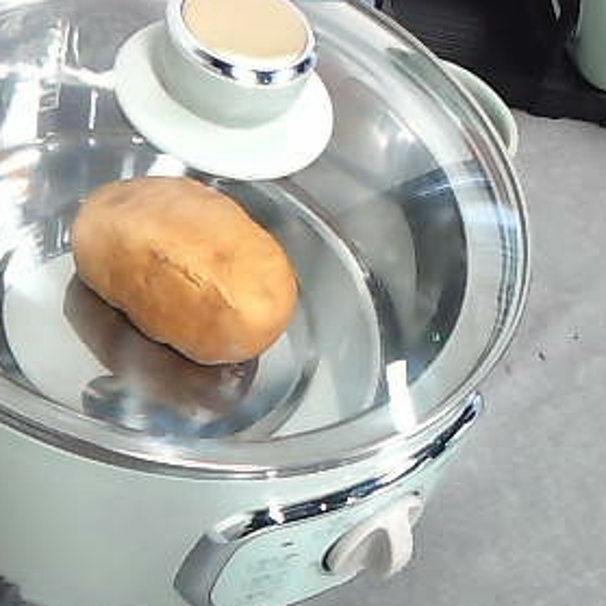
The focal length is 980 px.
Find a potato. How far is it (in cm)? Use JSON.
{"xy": [185, 270], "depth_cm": 36.3}
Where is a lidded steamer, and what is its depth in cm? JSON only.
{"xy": [94, 494], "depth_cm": 28.3}
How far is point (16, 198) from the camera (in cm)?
41.0
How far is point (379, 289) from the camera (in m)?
0.452
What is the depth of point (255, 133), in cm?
30.2
